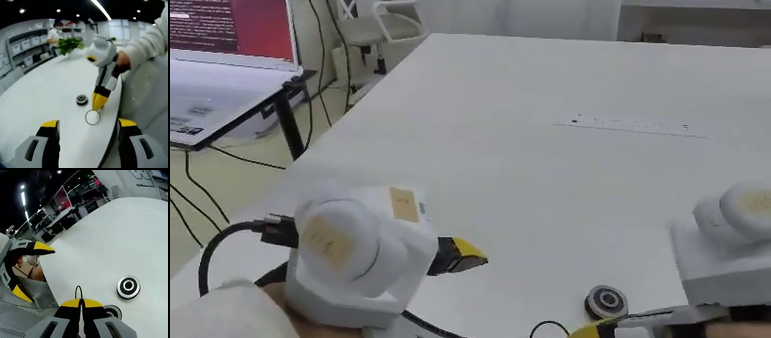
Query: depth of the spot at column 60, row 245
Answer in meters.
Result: 0.399 metres.
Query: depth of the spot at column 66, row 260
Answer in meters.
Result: 0.275 metres.
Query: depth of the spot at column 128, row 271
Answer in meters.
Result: 0.141 metres.
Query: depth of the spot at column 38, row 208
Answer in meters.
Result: 3.127 metres.
